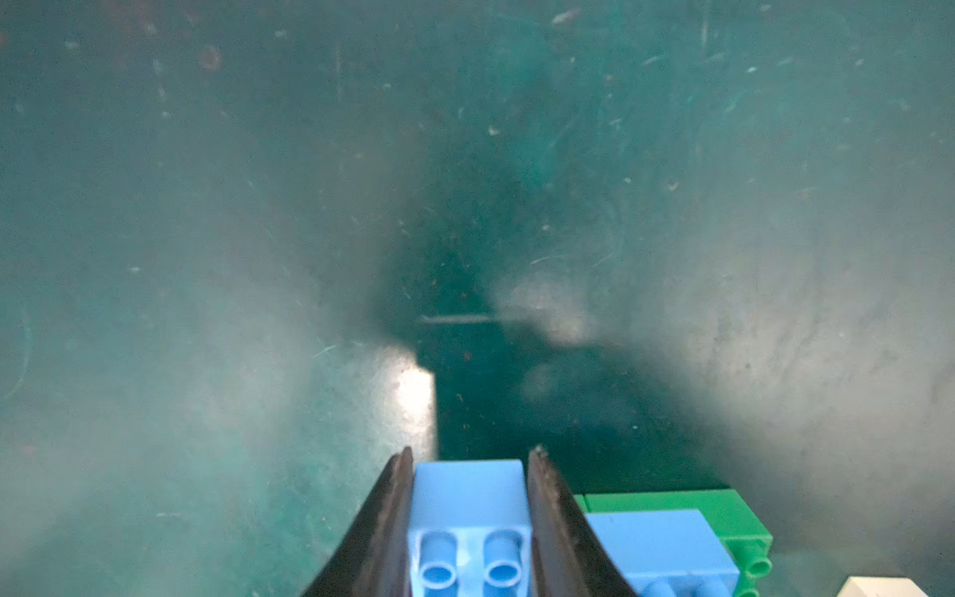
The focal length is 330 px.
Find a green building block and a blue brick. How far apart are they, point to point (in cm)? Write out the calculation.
Green building block: pixel (741, 531), depth ≈ 12.2 cm
Blue brick: pixel (469, 527), depth ≈ 7.9 cm
Difference across the image ≈ 10.4 cm
Depth difference = 12.2 - 7.9 = 4.3 cm
Straight-line distance = sqrt(difference across the image^2 + depth difference^2) = sqrt(10.4^2 + 4.3^2) = 11.3 cm
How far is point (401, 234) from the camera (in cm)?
10.2
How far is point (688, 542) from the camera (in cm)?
10.2
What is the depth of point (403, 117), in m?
0.091
